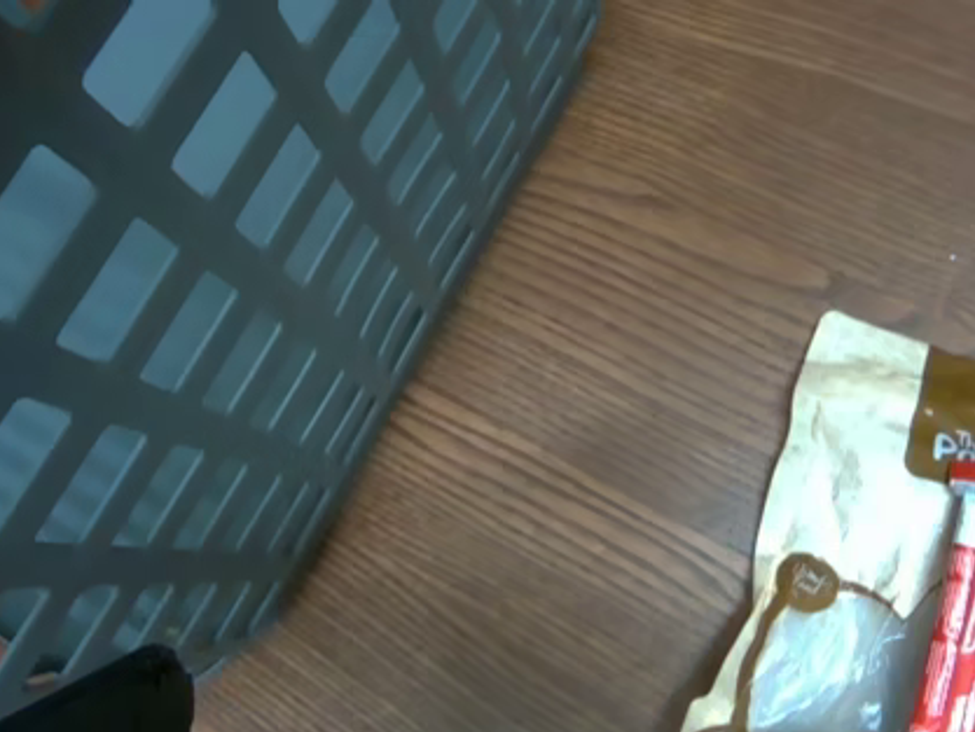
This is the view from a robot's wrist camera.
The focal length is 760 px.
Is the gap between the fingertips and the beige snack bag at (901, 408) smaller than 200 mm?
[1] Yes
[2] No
2
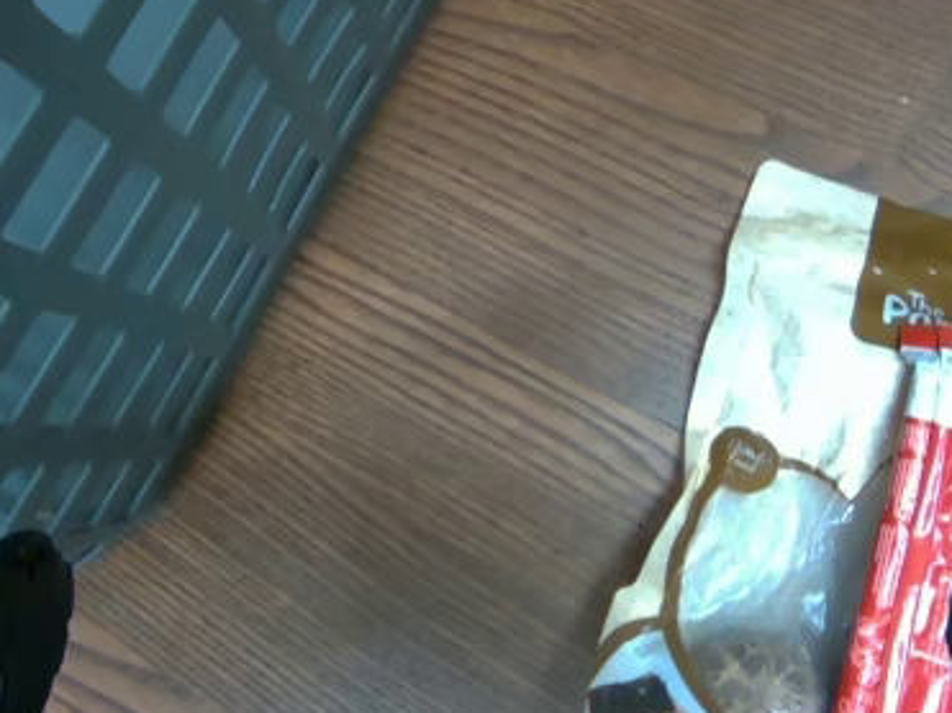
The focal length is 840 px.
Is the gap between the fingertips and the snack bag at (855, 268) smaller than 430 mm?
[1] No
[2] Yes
2
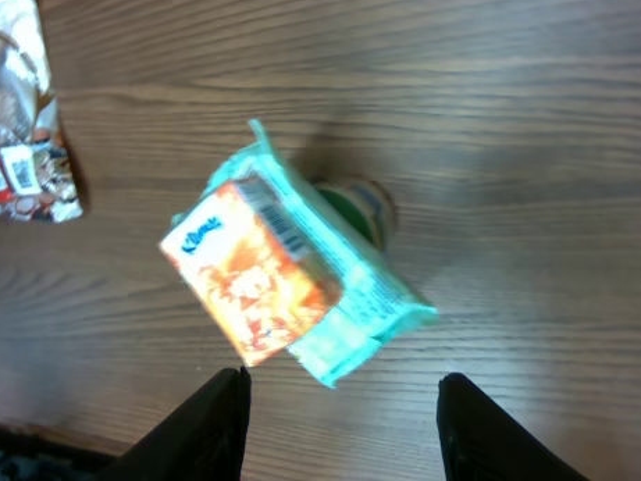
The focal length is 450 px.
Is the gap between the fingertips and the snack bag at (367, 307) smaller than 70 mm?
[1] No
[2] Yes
1
